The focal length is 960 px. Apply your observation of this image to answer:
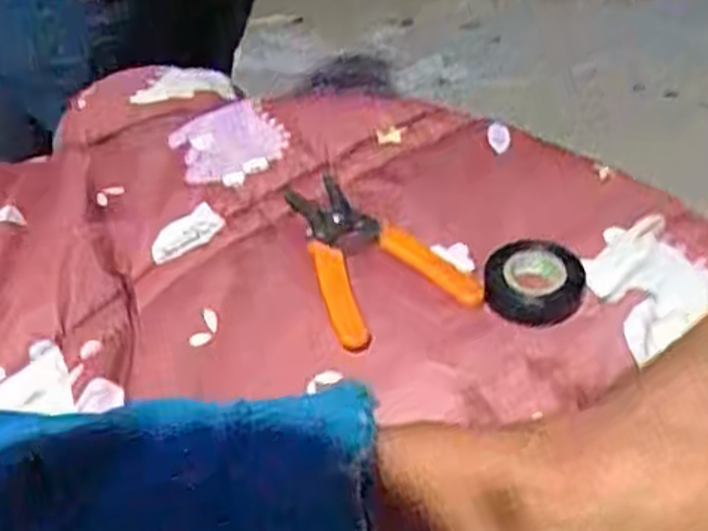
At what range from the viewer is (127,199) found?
2.363ft

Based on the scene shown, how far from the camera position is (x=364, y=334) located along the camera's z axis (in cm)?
58.7

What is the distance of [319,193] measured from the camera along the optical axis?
2.278 feet

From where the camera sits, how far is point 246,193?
0.715m

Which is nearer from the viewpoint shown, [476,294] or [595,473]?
[595,473]

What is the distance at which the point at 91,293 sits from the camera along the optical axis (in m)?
0.648

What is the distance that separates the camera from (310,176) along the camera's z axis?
0.712 m

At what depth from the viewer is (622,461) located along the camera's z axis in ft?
0.936

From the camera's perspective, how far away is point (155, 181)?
29.83 inches

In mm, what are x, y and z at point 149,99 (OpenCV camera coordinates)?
(-181, -147, 856)

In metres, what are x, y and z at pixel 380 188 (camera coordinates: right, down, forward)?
(0.020, -0.056, 0.702)

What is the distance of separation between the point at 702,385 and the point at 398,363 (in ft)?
0.960

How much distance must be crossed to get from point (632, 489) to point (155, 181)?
54.8 cm

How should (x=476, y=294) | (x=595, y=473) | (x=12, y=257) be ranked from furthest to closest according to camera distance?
1. (x=12, y=257)
2. (x=476, y=294)
3. (x=595, y=473)

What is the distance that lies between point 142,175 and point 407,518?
1.695 feet

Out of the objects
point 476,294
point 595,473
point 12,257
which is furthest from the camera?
point 12,257

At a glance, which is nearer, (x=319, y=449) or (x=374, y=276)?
(x=319, y=449)

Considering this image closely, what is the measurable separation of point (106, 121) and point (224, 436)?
0.597m

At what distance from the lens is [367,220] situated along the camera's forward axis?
668mm

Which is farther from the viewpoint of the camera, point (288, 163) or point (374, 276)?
point (288, 163)

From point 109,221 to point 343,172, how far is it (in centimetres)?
17.4

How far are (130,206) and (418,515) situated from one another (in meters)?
0.479

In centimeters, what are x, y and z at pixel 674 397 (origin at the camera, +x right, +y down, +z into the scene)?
(10.0, 4.1, 29.9)
